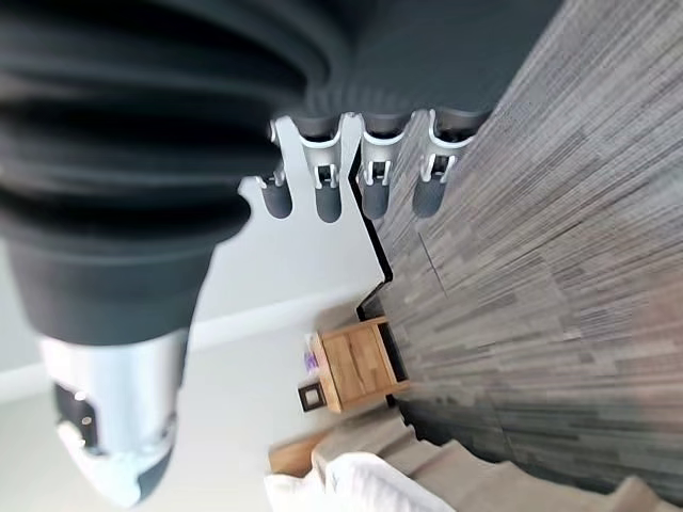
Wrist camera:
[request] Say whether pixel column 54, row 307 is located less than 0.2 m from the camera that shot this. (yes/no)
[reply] yes
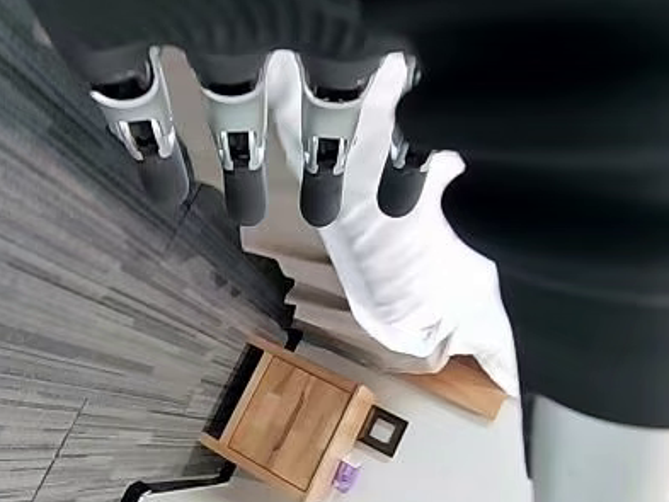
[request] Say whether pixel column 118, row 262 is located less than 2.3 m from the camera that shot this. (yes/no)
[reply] yes
